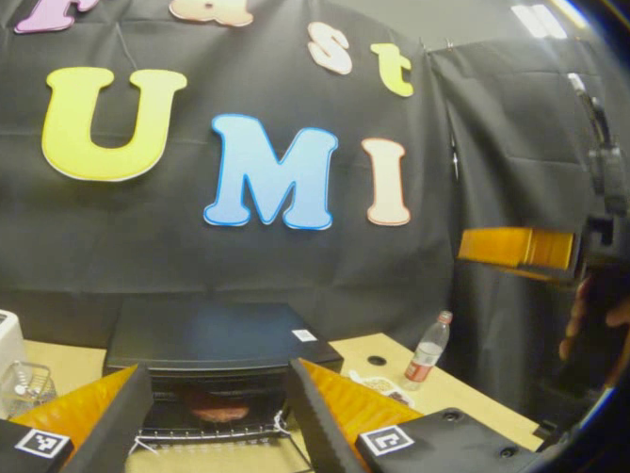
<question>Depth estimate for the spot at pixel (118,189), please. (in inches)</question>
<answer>21.8 inches</answer>
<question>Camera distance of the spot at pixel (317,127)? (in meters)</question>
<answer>0.829 meters</answer>
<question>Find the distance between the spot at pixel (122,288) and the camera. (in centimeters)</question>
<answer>57.7 centimeters</answer>
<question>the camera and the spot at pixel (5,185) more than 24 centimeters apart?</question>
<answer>Yes</answer>
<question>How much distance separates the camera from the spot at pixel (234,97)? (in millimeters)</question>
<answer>686 millimeters</answer>
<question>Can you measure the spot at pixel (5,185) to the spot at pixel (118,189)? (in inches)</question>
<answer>11.2 inches</answer>
